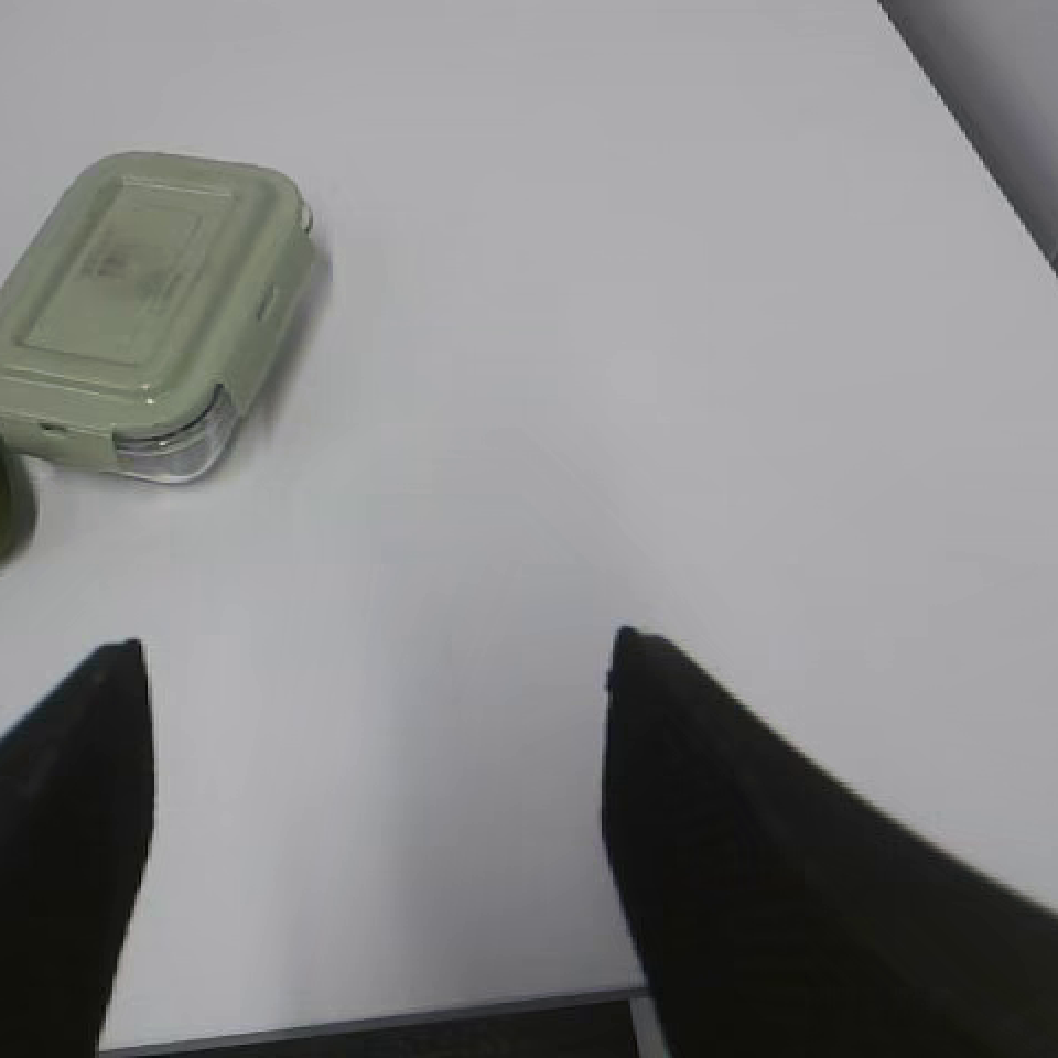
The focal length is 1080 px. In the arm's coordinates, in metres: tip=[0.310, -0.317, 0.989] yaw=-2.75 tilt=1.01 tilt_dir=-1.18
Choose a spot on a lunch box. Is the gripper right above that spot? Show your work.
Lunch box: pixel (139, 298)
Spot straight below the gripper: (371, 1022)
Error right in the picture ≈ -0.086 m
Error up in the picture ≈ 0.245 m
Picture right, in the arm's axes = (cos(yaw), sin(yaw)) = (cos(-2.75), sin(-2.75)) = (-0.924, -0.382)
Picture up, in the arm's axes = (-sin(yaw), cos(yaw)) = (0.382, -0.924)
Move = error right × picture right + error up × picture up = -0.086 × (-0.924, -0.382) + 0.245 × (0.382, -0.924) = (0.173, -0.194) m
Goal = tip + move = (0.310, -0.317) + (0.173, -0.194) = (0.483, -0.511) m
Length of the move = √(0.173² + (-0.194)²) = 0.260 m
Lined up (within 0.02 m)? 0.260 ≥ 0.02, so no
